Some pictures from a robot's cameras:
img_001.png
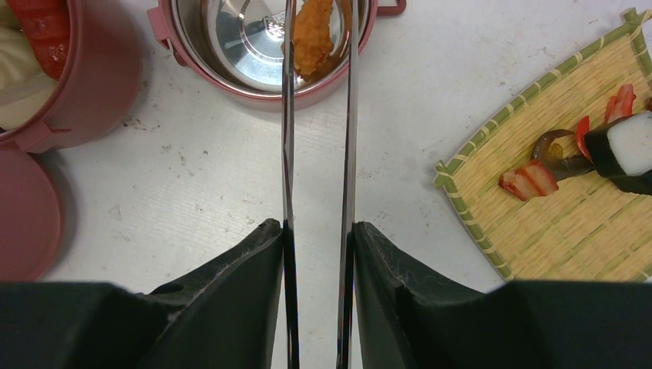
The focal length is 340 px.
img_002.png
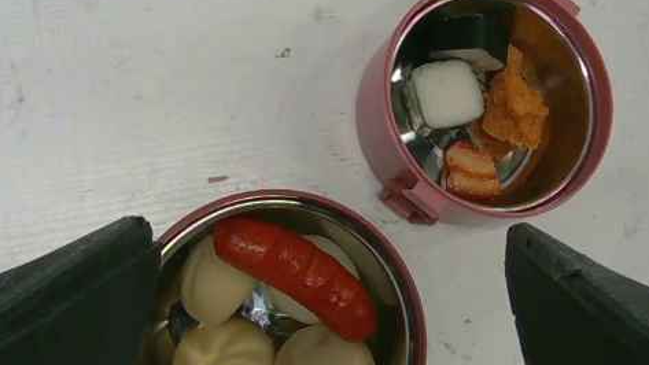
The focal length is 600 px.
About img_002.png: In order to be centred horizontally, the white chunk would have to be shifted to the left.
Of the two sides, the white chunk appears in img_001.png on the right.
